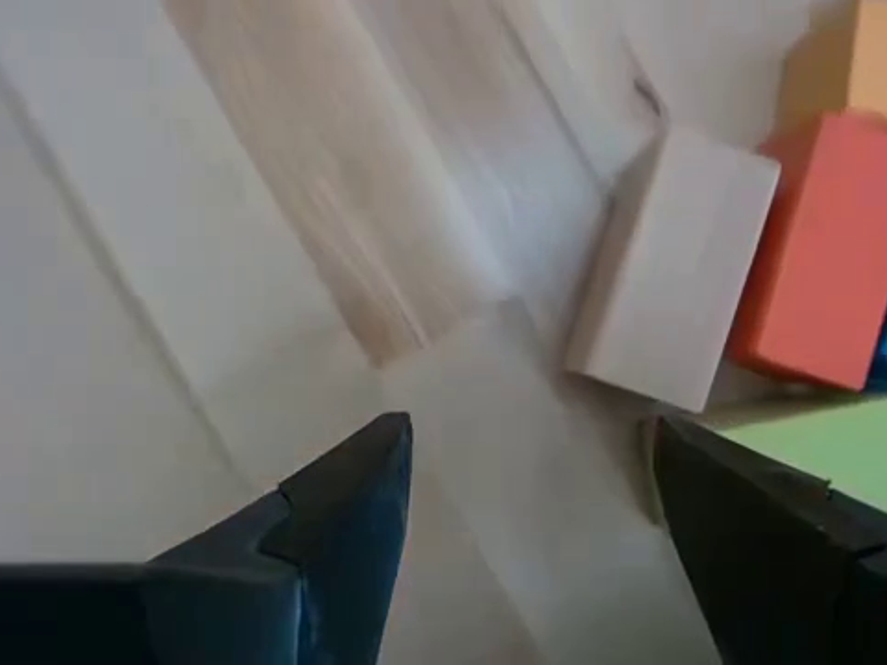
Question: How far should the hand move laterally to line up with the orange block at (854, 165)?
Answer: 3 inches to the right, approximately.

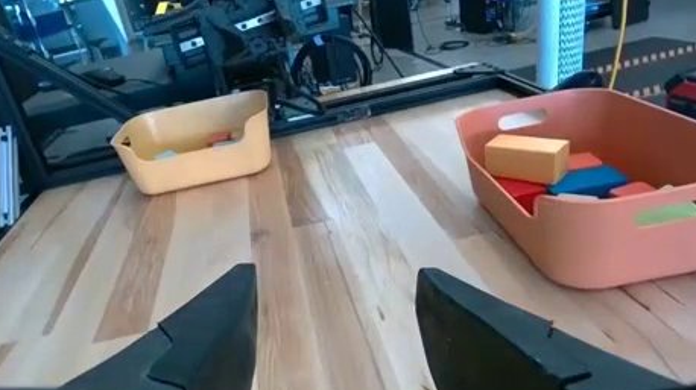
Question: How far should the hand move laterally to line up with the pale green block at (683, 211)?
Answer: 9 inches to the right, approximately.

